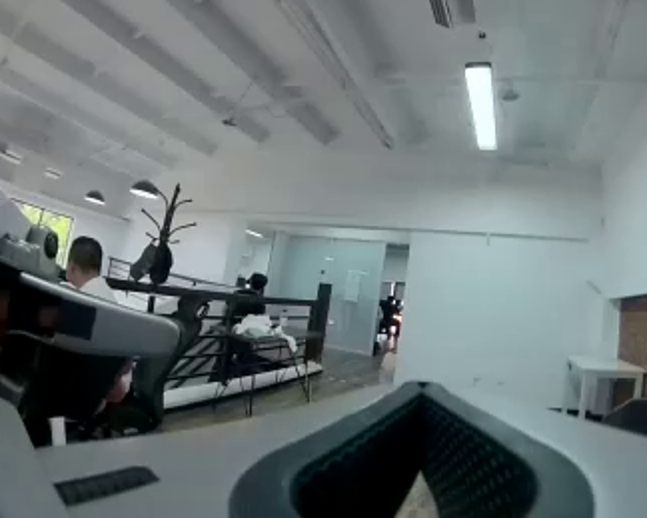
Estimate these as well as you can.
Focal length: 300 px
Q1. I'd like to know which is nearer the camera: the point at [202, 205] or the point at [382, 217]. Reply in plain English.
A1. It looks like the point at [382, 217] is nearer.

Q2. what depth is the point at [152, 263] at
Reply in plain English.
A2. Close to 2.06 m.

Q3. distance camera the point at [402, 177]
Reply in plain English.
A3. 3.95 m or so.

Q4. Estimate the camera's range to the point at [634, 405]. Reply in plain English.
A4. That's 0.84 m.

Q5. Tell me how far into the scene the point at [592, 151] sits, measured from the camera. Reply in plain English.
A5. Its depth is about 2.31 m.

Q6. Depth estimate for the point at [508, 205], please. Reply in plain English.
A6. 3.10 m, roughly.

